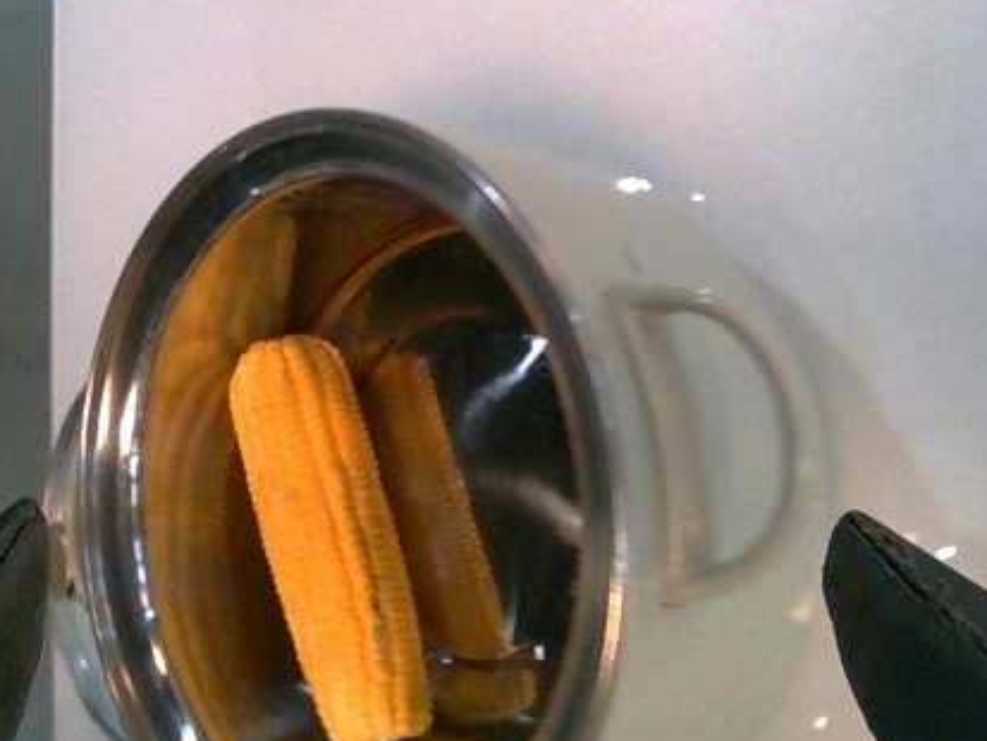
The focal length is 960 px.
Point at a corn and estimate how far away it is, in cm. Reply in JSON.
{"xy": [304, 445], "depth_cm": 33.6}
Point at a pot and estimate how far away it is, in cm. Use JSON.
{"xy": [624, 381], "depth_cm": 21.7}
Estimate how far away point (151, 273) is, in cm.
36.0
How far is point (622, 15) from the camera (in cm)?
38.3
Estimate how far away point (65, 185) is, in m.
0.697
